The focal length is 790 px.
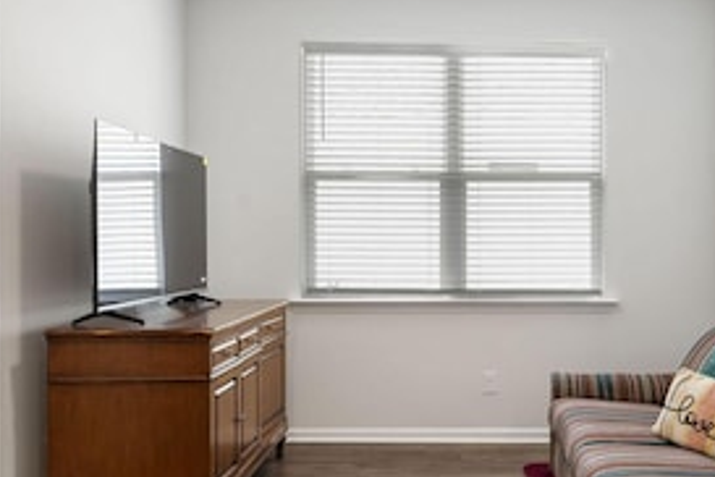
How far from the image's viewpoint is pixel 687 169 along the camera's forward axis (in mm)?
4503

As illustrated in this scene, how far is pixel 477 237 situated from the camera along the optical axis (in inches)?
184

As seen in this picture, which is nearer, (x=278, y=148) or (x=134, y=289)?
(x=134, y=289)

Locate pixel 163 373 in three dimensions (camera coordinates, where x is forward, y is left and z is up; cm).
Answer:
(302, 69, -50)

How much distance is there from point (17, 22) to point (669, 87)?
11.1 ft

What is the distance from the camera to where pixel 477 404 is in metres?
4.59

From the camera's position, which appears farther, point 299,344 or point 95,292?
point 299,344

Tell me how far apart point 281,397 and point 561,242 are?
6.02ft

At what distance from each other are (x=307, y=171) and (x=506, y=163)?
1176mm

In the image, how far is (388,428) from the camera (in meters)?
4.65

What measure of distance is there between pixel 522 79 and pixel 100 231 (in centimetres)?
259

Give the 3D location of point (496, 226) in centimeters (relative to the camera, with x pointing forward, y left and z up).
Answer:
(467, -84, 7)

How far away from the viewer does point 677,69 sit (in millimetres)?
4502

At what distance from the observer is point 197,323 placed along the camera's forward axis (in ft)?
10.5

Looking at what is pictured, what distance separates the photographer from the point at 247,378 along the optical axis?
3.62m

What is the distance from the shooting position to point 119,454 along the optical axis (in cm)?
306

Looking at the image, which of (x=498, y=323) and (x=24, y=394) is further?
(x=498, y=323)

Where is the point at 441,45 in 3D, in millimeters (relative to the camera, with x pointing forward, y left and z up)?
(4640, -509, 1125)

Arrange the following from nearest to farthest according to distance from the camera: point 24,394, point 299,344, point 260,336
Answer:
1. point 24,394
2. point 260,336
3. point 299,344

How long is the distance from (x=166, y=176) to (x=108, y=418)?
3.75 ft

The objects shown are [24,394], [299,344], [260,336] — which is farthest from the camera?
[299,344]

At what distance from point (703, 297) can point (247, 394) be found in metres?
2.69

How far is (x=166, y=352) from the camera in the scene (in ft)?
9.92
